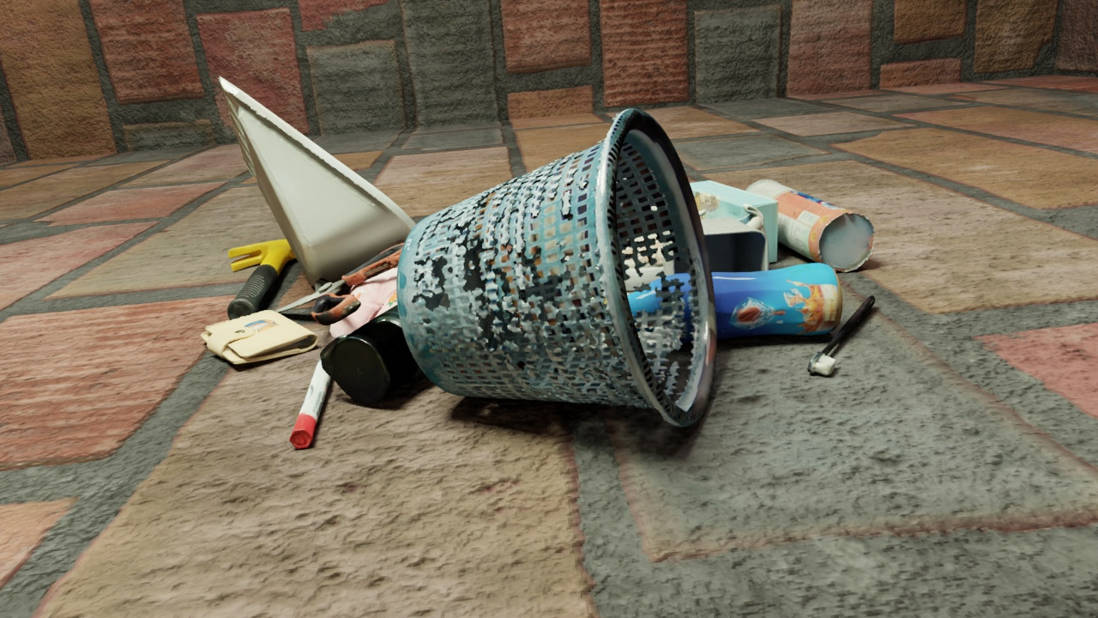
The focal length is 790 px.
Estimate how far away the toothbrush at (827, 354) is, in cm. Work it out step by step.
Edge pixels: (870, 295), (819, 375)
Physical size across the view ≈ 8.4 cm
Size in the image = √((870 − 819)² + (375 − 295)²) = 95 px
Distance from the camera = focal length × physical size / size in the image = 790 × 8.4 / 95 = 69.9 cm
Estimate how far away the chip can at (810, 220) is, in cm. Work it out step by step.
Edge pixels: (746, 189), (873, 242)
Physical size across the view ≈ 16.8 cm
Size in the image = √((873 − 746)² + (242 − 189)²) = 138 px
Distance from the camera = focal length × physical size / size in the image = 790 × 16.8 / 138 = 96.2 cm
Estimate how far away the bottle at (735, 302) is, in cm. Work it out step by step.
Edge pixels: (630, 305), (842, 299)
Physical size across the view ≈ 19.0 cm
Size in the image = √((842 − 630)² + (305 − 299)²) = 212 px
Distance from the camera = focal length × physical size / size in the image = 790 × 19.0 / 212 = 70.8 cm
